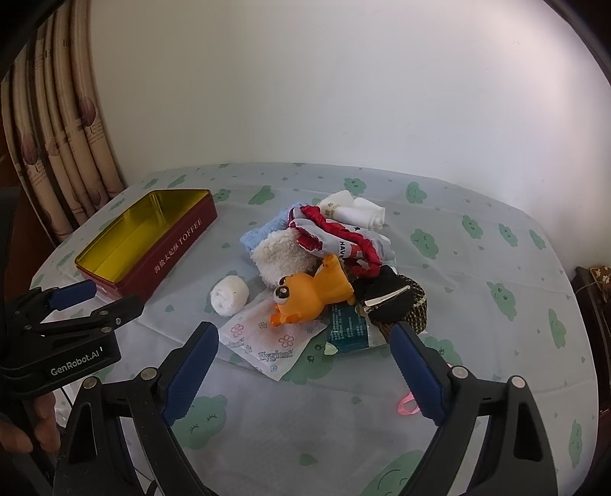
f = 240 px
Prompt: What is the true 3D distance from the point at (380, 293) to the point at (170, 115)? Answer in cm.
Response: 73.0cm

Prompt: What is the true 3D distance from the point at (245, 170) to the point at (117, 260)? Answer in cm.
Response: 36.3cm

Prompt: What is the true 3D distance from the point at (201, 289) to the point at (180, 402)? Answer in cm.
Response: 23.3cm

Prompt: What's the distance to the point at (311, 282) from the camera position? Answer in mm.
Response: 208mm

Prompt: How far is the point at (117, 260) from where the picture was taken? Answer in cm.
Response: 33.5cm

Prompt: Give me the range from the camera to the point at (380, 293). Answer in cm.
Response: 19.3cm

